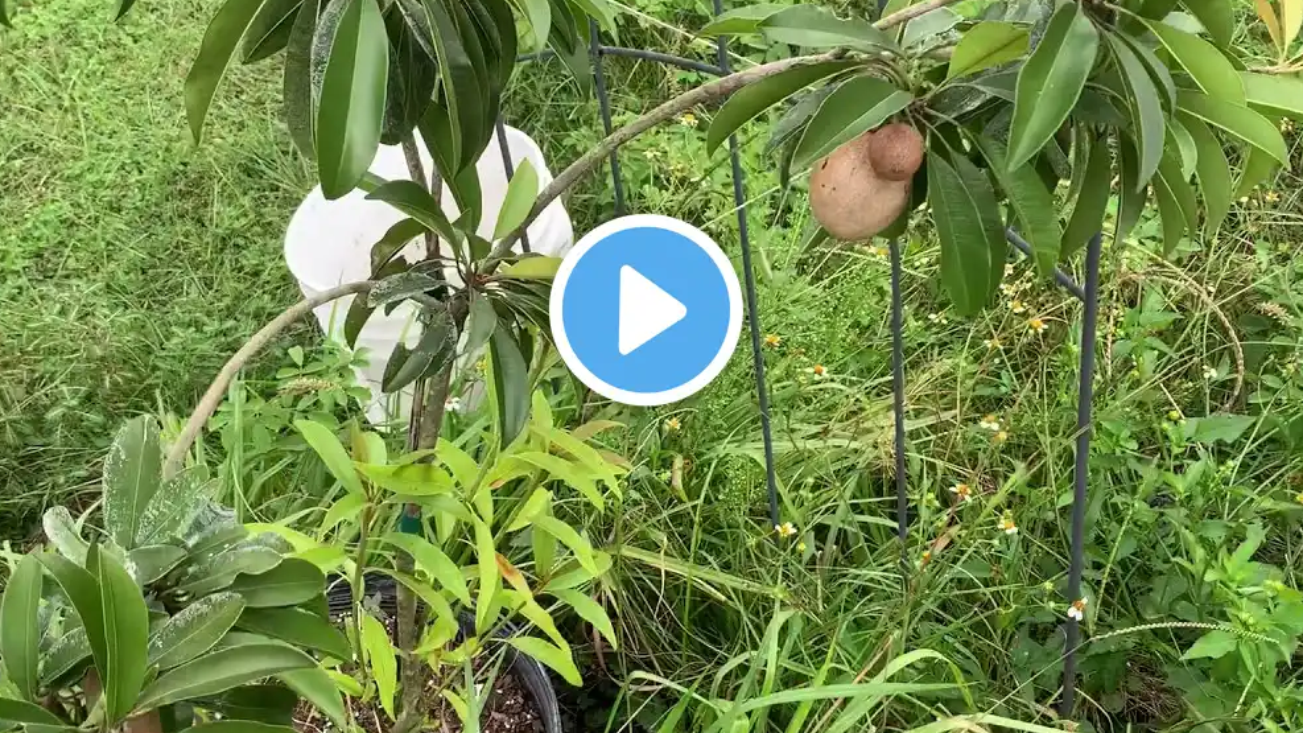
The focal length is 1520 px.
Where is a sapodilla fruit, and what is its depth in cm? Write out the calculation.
Pixel: (854, 192)
Opposite edges: (831, 155), (878, 233)
Span in the image = sqrt((878 - 831)**2 + (233 - 155)**2) = 91 px
Real span ~ 5.2 cm
Distance from the camera = focal length * real span / span in the image = 1520 * 5.2 / 91 = 86.9 cm
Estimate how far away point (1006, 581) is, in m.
1.466
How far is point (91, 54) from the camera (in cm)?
259.6
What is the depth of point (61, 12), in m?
2.652
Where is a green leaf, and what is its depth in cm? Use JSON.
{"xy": [351, 95], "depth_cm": 77.9}
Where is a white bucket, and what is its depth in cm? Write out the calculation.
Pixel: (363, 225)
Opposite edges: (317, 309), (543, 157)
Span in the image = sqrt((543 - 317)**2 + (309 - 157)**2) = 272 px
Real span ~ 34.5 cm
Distance from the camera = focal length * real span / span in the image = 1520 * 34.5 / 272 = 192.8 cm
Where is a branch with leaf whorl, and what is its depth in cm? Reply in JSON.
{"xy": [755, 77], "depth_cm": 86.0}
